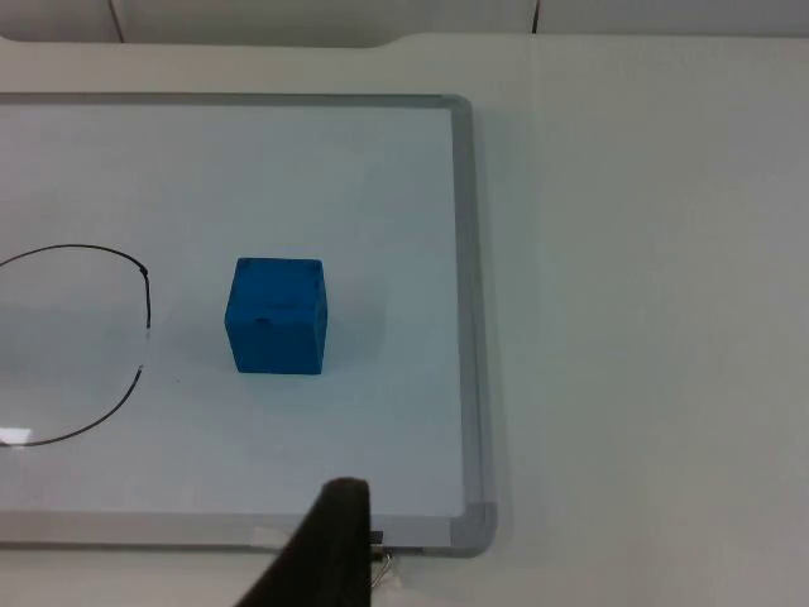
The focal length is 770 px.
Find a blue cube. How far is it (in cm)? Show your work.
Location: (276, 318)
Edges: (274, 374), (277, 259)
Apparent span = sqrt((277 - 274)**2 + (374 - 259)**2) = 115 px
Actual span ~ 6.8 cm
Depth = focal length * actual span / apparent span = 770 * 6.8 / 115 = 45.5 cm
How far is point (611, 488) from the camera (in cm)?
41.4
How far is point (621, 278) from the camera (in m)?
0.511
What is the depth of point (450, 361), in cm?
46.4
